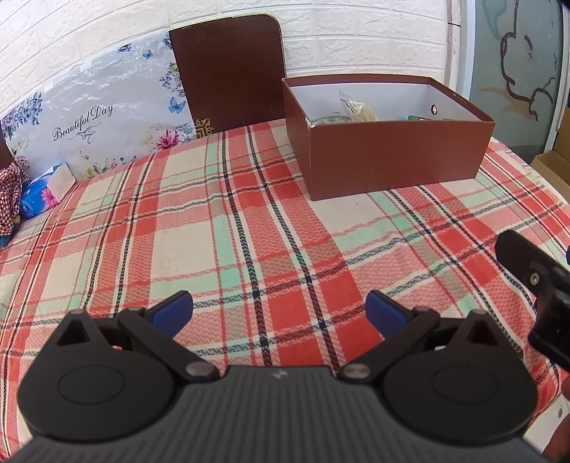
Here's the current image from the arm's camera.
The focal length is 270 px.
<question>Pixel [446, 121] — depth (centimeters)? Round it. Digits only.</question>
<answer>26</answer>
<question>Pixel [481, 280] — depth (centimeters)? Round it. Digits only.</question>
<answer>21</answer>
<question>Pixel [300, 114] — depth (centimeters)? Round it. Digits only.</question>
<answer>29</answer>
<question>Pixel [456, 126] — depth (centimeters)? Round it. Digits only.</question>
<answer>26</answer>
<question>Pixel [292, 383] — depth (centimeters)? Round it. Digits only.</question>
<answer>6</answer>
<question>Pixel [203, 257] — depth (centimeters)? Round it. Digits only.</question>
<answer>29</answer>
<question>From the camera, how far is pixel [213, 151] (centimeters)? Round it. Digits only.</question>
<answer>46</answer>
